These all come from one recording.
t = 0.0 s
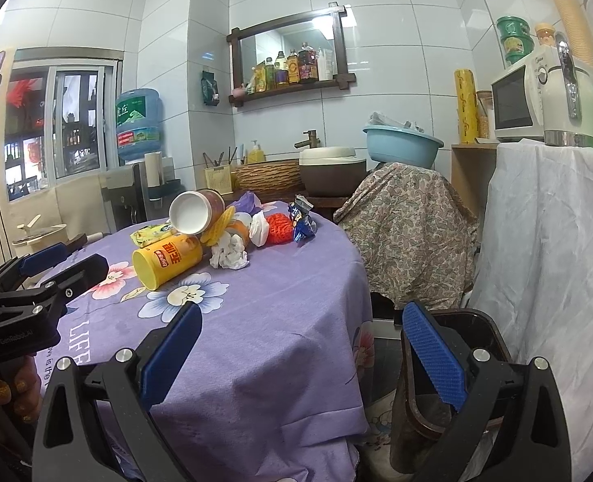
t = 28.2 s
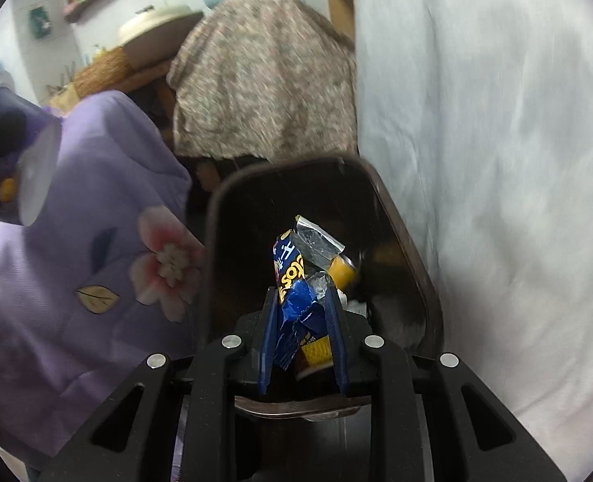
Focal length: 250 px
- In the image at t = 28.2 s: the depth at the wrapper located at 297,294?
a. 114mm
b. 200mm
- a. 114mm
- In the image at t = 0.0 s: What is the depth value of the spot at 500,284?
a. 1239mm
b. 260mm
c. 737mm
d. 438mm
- d. 438mm
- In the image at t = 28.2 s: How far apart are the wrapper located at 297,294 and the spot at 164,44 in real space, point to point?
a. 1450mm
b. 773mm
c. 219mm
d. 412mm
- b. 773mm
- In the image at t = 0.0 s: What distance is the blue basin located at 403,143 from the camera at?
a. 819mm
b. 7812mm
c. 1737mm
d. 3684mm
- a. 819mm
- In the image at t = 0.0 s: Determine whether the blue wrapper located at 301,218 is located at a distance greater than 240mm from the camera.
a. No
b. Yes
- b. Yes
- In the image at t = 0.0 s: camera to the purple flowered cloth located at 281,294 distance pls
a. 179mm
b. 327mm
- b. 327mm
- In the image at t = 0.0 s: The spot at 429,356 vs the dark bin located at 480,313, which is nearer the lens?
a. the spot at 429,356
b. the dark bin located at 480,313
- a. the spot at 429,356
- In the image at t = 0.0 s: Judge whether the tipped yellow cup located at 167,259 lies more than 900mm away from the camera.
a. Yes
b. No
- b. No
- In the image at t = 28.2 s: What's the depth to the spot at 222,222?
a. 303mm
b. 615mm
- a. 303mm
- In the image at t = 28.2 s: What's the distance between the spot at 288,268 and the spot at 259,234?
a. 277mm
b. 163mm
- a. 277mm
